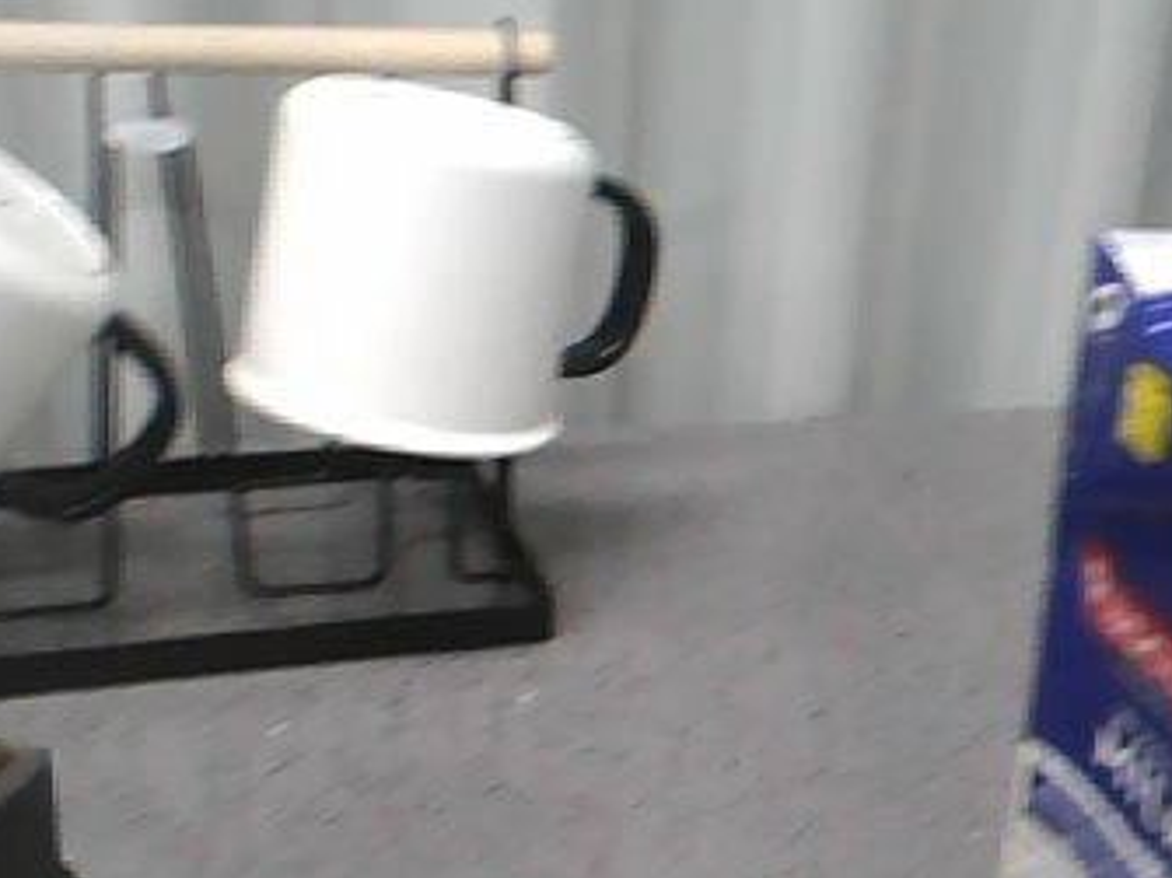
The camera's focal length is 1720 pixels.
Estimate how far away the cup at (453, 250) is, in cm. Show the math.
Real size: about 9.3 cm
Edges: (414, 451), (484, 97)
Apparent size = sqrt((484 - 414)^2 + (451 - 97)^2) = 361 px
Distance from the camera = focal length * real size / apparent size = 1720 * 9.3 / 361 = 44.3 cm
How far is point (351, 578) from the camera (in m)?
0.547
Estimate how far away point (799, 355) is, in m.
0.708
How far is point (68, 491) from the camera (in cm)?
47.8
